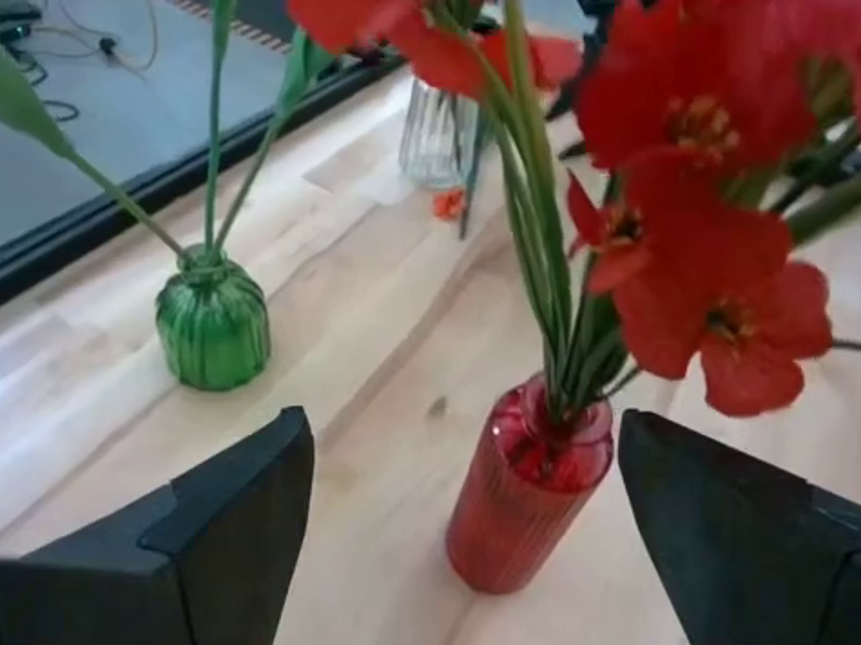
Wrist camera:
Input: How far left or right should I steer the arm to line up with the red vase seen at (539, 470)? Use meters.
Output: The side-to-side move that centers the gripper on the red vase seen at (539, 470) is 0.036 meters to the right.
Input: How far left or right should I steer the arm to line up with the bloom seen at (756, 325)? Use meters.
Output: The side-to-side move that centers the gripper on the bloom seen at (756, 325) is 0.049 meters to the right.
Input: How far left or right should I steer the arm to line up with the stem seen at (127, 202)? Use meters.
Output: The side-to-side move that centers the gripper on the stem seen at (127, 202) is 0.146 meters to the left.
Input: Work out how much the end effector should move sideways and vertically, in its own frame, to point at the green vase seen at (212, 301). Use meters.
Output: The in-plane displacement from the gripper axis to the green vase seen at (212, 301) amounts to 0.126 meters to the left and 0.042 meters down.
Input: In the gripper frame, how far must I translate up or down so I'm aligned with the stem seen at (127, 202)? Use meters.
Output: In the wrist camera image, the vertical offset of the stem seen at (127, 202) from the gripper's pointing line is 0.019 meters up.
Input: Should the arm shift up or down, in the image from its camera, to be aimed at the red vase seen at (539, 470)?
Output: To aim directly at the red vase seen at (539, 470), the end effector must shift, in its own camera frame, down.
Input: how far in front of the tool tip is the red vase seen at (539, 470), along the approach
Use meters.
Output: The forward offset of the red vase seen at (539, 470) from the gripper's fingertips along the tool axis is 0.095 meters.
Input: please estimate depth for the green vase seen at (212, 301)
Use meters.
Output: The scene depth at the green vase seen at (212, 301) is 0.332 meters.
